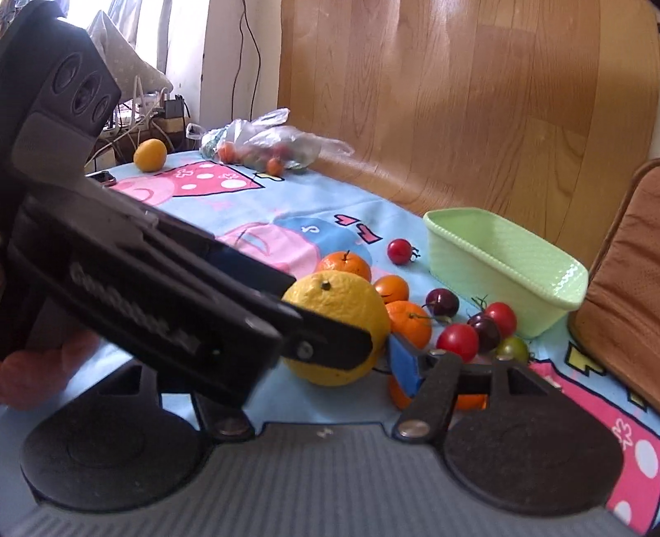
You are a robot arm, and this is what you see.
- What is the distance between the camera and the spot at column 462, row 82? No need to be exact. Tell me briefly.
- The camera is 35 cm from the spot at column 462, row 82.
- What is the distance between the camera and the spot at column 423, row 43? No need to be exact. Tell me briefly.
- The camera is 37 cm from the spot at column 423, row 43.
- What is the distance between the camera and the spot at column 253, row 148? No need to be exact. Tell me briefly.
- The camera is 52 cm from the spot at column 253, row 148.
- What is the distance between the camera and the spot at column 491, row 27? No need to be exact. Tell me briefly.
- The camera is 28 cm from the spot at column 491, row 27.
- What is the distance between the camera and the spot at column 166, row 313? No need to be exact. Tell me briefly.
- The camera is 6 cm from the spot at column 166, row 313.
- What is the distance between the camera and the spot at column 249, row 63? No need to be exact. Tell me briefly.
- The camera is 70 cm from the spot at column 249, row 63.
